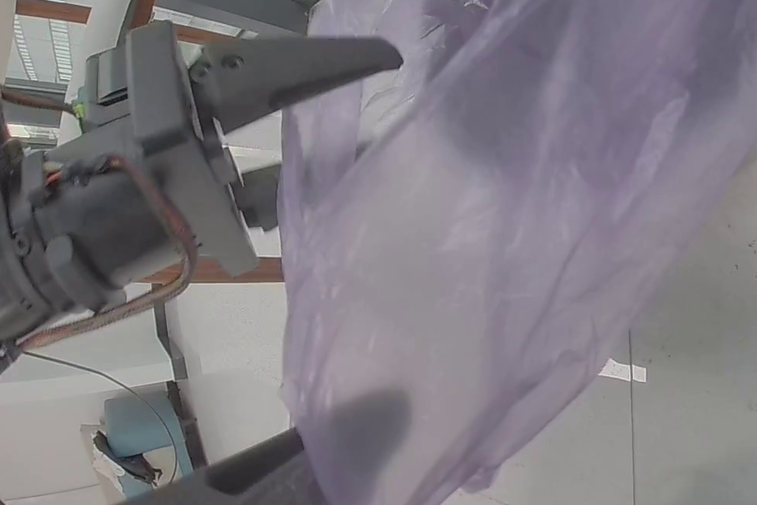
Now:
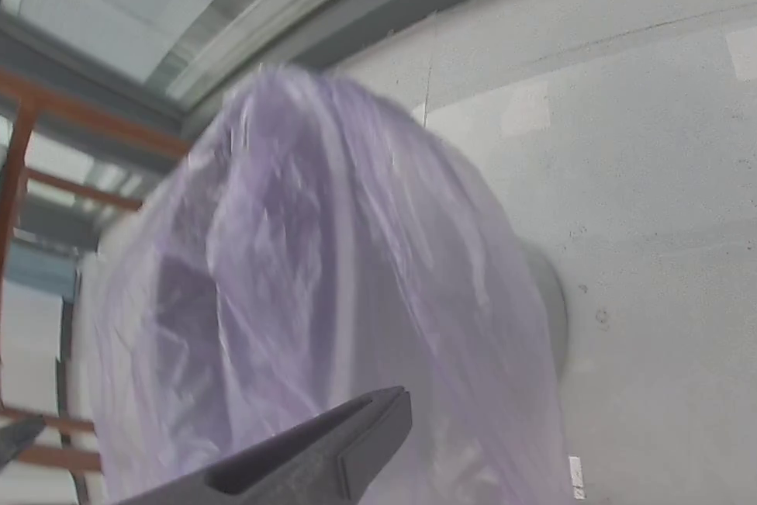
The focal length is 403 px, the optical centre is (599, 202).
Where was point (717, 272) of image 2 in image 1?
out of view
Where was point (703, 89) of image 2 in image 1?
out of view
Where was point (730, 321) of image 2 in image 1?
out of view
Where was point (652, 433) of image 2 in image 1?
out of view
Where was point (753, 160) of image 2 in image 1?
out of view
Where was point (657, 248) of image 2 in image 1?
out of view
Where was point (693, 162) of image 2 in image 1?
out of view
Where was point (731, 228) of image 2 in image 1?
out of view
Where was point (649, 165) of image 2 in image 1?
out of view
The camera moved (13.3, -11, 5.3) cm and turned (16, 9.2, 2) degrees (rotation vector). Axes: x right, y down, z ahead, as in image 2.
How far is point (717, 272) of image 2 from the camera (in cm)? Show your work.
Match in image 1: out of view, so can't triangulate
Estimated depth ≈ 30.6 cm
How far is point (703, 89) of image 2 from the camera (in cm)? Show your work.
Match in image 1: out of view, so can't triangulate
Estimated depth ≈ 35.2 cm
